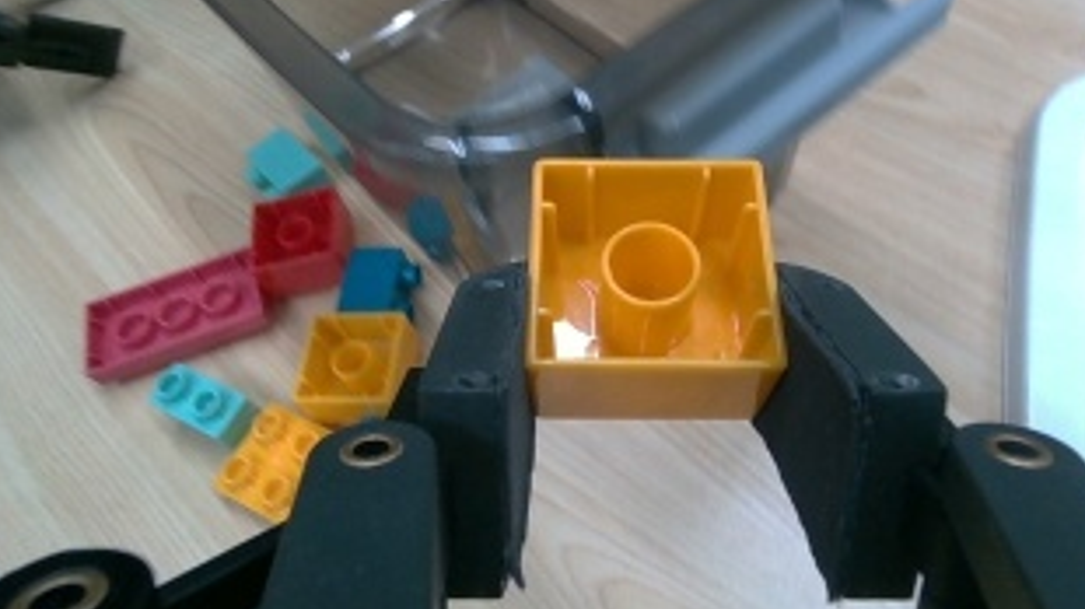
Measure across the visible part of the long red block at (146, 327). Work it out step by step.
Physical size ~ 6.3 cm
Edge pixels: (86, 349), (257, 287)
Apparent size = sqrt((257 - 86)**2 + (349 - 287)**2) = 182 px
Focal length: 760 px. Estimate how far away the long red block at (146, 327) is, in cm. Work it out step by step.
Depth = focal length * physical size / apparent size = 760 * 6.3 / 182 = 26.3 cm
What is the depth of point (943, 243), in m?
0.266
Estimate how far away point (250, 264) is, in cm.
28.5
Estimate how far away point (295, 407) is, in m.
0.259
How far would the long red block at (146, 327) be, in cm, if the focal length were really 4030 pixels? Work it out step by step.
Depth = focal length * physical size / apparent size = 4030 * 6.3 / 182 = 139.5 cm
